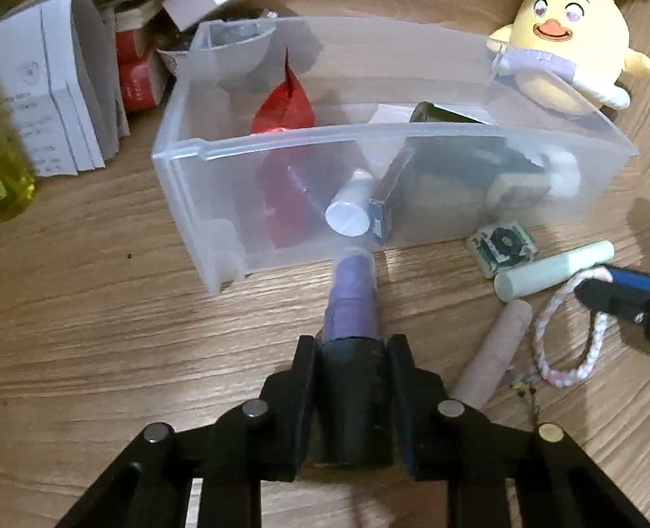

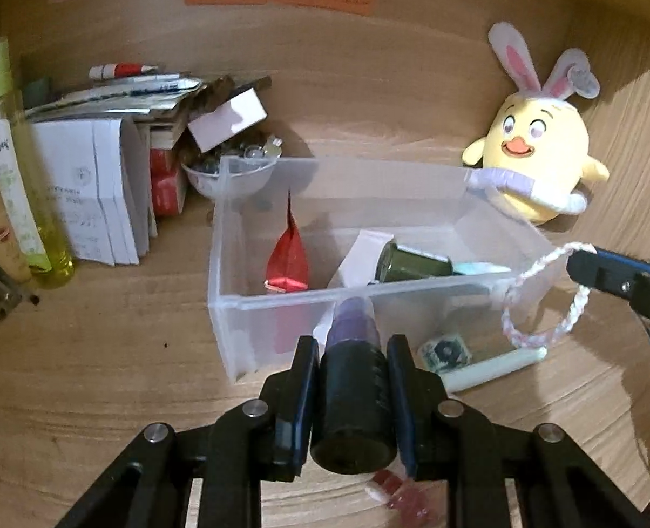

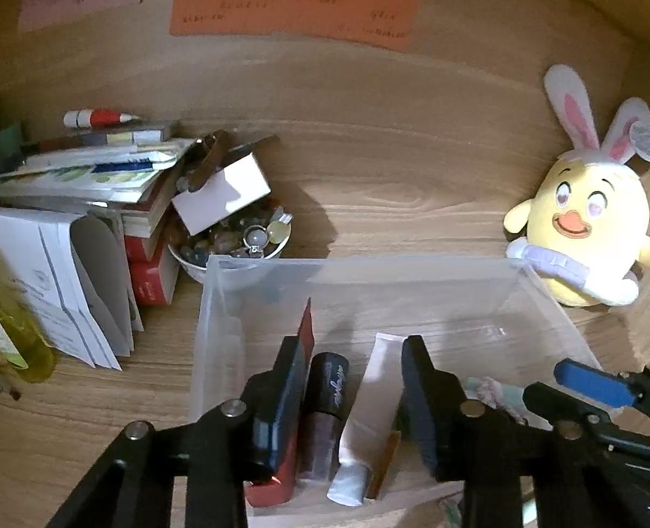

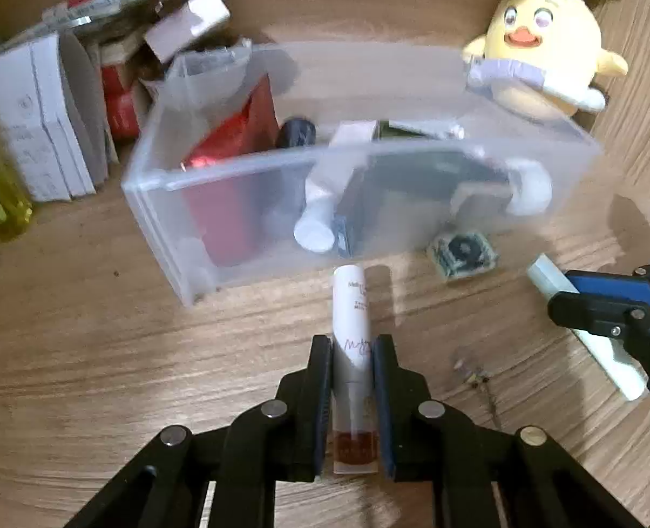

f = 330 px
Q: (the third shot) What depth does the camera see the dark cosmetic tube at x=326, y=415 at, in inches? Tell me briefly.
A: Estimated at 7.4 inches.
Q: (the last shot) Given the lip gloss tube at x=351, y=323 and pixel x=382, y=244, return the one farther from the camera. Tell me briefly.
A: It would be pixel x=382, y=244.
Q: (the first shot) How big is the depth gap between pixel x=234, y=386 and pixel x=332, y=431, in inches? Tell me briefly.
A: By about 1.3 inches.
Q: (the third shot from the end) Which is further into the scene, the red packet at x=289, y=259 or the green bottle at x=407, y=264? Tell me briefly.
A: The green bottle is more distant.
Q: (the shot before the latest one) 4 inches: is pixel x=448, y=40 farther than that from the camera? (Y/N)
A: Y
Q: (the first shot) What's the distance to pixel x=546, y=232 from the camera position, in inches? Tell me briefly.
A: That's 7.2 inches.
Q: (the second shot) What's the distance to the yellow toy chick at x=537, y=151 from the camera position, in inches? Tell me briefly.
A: The camera is 12.7 inches from the yellow toy chick at x=537, y=151.
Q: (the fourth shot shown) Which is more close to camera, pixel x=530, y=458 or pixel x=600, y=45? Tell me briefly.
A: The closer one is pixel x=530, y=458.
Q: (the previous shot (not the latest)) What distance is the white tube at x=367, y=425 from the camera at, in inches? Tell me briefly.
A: Around 7.5 inches.
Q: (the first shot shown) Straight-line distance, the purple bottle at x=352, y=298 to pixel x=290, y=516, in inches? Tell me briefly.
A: Estimated: 3.5 inches.
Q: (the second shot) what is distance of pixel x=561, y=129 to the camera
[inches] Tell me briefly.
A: It's roughly 12.0 inches from the lens.
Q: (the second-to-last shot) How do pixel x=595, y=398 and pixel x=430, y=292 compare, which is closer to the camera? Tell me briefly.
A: Going with pixel x=595, y=398.
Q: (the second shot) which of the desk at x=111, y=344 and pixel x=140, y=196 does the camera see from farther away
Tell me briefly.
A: Pixel x=140, y=196 is further away.
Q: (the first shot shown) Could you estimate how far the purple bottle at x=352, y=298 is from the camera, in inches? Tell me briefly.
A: It's 5.1 inches away.
